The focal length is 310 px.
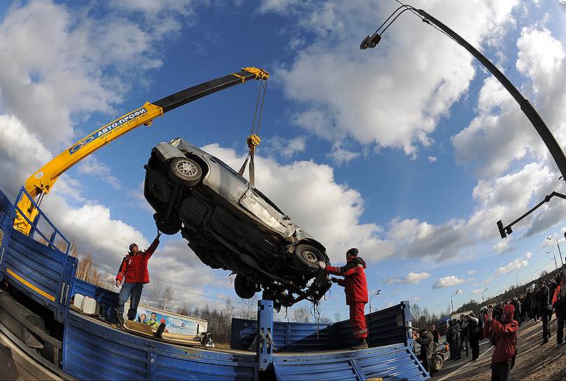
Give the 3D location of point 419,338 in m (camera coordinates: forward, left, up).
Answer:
(8.04, -3.50, -3.79)

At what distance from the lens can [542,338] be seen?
8336 millimetres

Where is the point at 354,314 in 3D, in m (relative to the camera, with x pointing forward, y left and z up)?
(5.09, -1.15, -2.01)

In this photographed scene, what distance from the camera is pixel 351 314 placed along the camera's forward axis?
5156mm

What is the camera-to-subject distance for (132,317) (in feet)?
19.0

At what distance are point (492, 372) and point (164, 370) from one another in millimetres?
4526

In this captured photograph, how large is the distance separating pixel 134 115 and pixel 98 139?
125 centimetres

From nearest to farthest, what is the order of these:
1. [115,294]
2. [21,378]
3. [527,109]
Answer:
[21,378]
[527,109]
[115,294]

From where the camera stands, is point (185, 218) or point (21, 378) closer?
point (21, 378)

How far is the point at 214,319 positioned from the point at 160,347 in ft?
196

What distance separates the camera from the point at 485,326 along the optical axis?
4992mm

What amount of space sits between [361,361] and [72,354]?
339 centimetres

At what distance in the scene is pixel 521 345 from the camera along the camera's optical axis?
332 inches

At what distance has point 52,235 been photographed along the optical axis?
6.34 metres

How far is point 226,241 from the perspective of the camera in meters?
5.66

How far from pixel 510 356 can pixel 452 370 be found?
13.7ft

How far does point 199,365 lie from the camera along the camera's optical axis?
3.30 metres

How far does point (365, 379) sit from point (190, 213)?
3.71m

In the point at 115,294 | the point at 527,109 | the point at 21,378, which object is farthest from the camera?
the point at 115,294

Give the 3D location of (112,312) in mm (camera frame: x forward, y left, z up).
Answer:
(6227, 3377, -2406)

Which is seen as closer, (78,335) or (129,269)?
(78,335)

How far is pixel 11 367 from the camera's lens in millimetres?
3160

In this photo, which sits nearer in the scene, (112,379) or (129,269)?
(112,379)
